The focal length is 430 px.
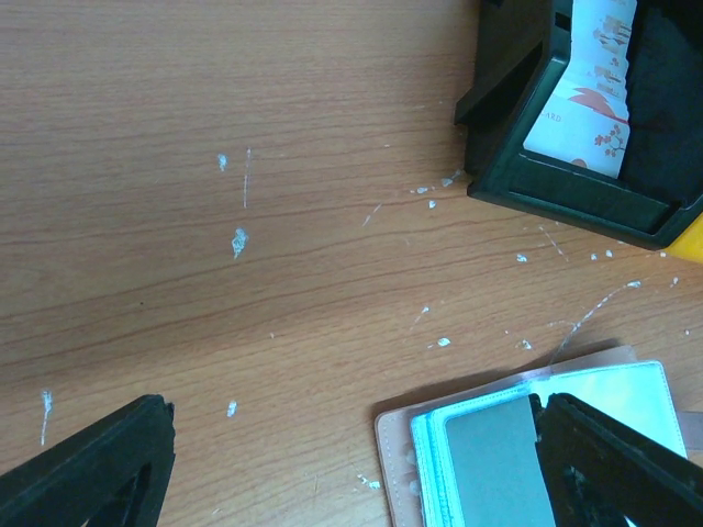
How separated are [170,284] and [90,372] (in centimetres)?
4.4

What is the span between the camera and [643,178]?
0.209 m

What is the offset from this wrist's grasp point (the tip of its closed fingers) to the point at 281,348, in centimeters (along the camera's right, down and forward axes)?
(-3.0, 0.2, 9.3)

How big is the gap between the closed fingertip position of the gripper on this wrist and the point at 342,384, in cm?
10.0

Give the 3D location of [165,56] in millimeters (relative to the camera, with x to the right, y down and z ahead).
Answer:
(-85, -97, 198)

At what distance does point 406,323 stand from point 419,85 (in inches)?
5.20

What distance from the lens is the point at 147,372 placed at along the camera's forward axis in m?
0.170

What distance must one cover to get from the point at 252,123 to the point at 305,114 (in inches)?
1.08

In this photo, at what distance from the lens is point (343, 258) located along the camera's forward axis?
20.5 centimetres

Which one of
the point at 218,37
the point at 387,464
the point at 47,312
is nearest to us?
the point at 47,312

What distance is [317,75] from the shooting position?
0.723 ft

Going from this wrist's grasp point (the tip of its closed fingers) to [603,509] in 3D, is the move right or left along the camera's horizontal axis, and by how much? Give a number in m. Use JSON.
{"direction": "right", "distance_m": 0.046}

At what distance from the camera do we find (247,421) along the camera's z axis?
7.00 inches

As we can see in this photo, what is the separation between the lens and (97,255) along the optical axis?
17.3cm

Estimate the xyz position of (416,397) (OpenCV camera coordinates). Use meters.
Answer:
(0.032, 0.063, 0.202)

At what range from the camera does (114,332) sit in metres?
0.169

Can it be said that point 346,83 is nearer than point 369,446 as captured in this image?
No

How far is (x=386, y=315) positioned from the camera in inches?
8.09

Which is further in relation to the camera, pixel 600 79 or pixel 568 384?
pixel 600 79

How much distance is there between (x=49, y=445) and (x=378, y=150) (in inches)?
7.43

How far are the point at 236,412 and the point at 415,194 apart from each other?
135 mm

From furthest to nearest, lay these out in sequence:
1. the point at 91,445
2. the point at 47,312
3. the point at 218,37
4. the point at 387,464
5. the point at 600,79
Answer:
the point at 600,79
the point at 218,37
the point at 387,464
the point at 47,312
the point at 91,445

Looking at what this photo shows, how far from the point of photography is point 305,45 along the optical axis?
222 millimetres

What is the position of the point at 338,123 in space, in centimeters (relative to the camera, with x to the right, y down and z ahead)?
(-0.5, -7.2, 21.8)

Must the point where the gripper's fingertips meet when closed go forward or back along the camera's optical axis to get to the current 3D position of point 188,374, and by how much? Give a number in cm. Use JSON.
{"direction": "forward", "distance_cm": 7.9}

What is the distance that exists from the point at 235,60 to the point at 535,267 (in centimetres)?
19.0

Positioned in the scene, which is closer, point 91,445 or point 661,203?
point 91,445
